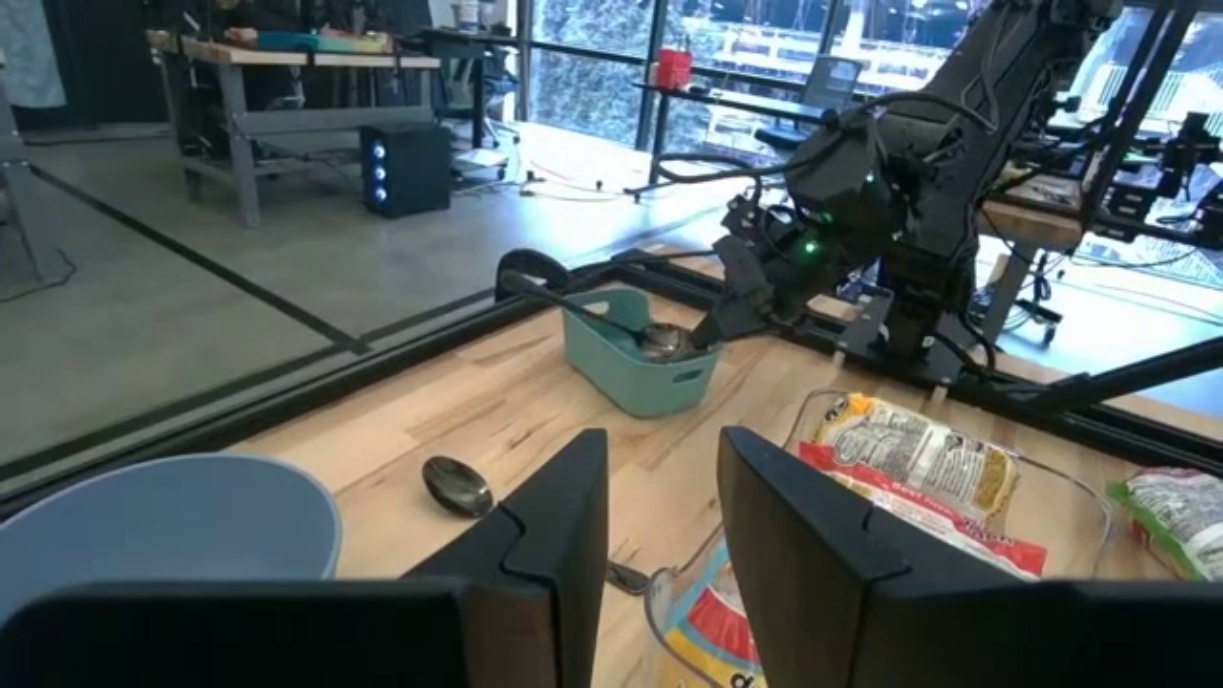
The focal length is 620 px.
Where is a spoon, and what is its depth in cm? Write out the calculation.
Location: (461, 490)
Edges: (440, 504), (474, 470)
Apparent size = sqrt((474 - 440)**2 + (504 - 470)**2) = 48 px
Physical size ~ 3.1 cm
Depth = focal length * physical size / apparent size = 620 * 3.1 / 48 = 40.0 cm
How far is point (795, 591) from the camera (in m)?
0.074
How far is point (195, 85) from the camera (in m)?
3.266
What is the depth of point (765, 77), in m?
4.410
